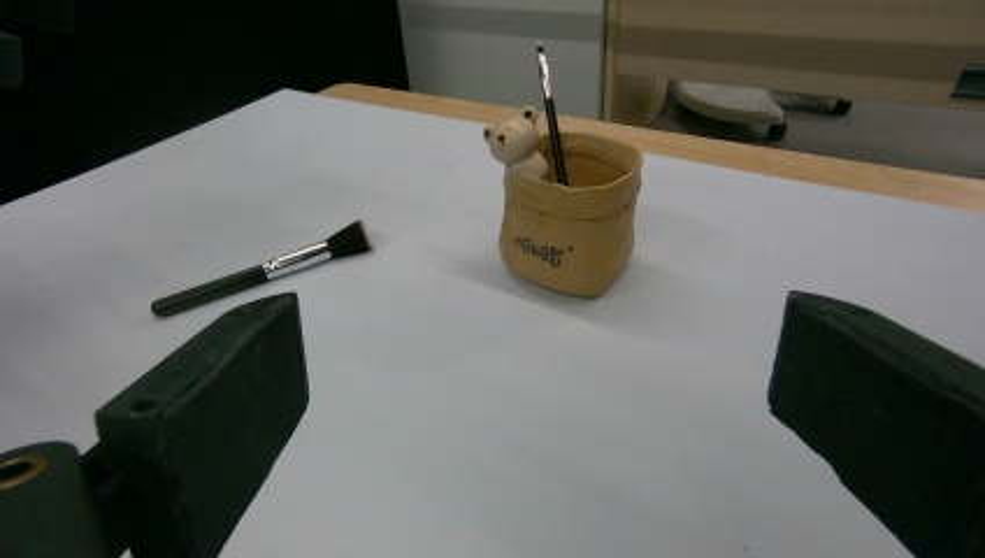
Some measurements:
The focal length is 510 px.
Which would be the incorrect pick if the instruction was 'take the one on the right in this view', the brush located at 347,242 or the tan cup located at 565,233? the brush
If the tan cup located at 565,233 and the brush located at 347,242 were swept leftward together in the camera's view, which of the brush located at 347,242 or the tan cup located at 565,233 would be at the back, liable to be bumped from behind? the tan cup
